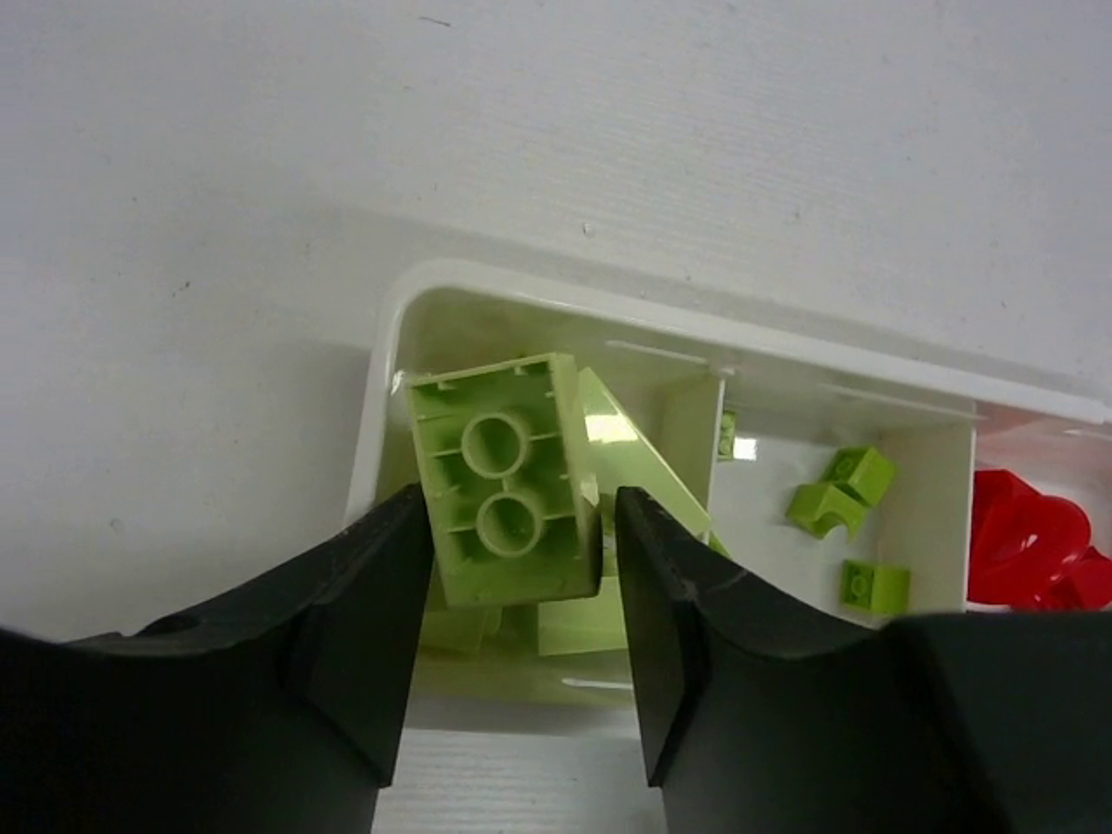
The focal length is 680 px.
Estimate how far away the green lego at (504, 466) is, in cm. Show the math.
True size ≈ 4.8 cm
Opposite edges: (488, 368), (528, 602)
Size in pixels = √((528 − 488)² + (602 − 368)²) = 237 px
Distance from the camera = focal length × true size ÷ size in pixels = 680 × 4.8 ÷ 237 = 13.8 cm
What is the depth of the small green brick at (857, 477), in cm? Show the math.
True size ≈ 1.7 cm
Opposite edges: (849, 494), (873, 448)
Size in pixels = √((873 − 849)² + (494 − 448)²) = 52 px
Distance from the camera = focal length × true size ÷ size in pixels = 680 × 1.7 ÷ 52 = 22.2 cm
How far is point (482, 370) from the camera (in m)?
0.135
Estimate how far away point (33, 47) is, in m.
0.185
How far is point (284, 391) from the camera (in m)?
0.194
